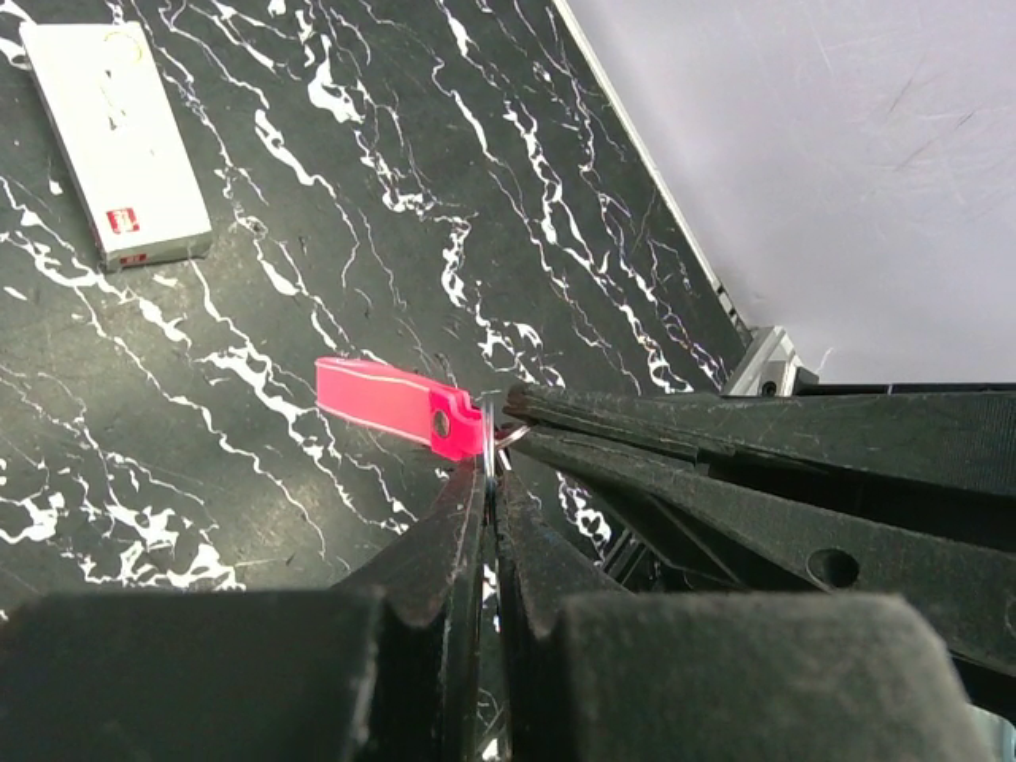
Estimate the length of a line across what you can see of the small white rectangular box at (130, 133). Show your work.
Real span: about 5.5 cm
Edges: (65, 157), (173, 118)
Apparent span = sqrt((173 - 65)^2 + (157 - 118)^2) = 115 px
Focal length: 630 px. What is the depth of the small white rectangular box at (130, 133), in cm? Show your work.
Depth = focal length * real span / apparent span = 630 * 5.5 / 115 = 30.1 cm
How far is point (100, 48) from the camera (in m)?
0.31
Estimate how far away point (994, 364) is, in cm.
55.2
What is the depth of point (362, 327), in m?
0.41
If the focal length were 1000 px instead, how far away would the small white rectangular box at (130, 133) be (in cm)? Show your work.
Depth = focal length * real span / apparent span = 1000 * 5.5 / 115 = 47.8 cm
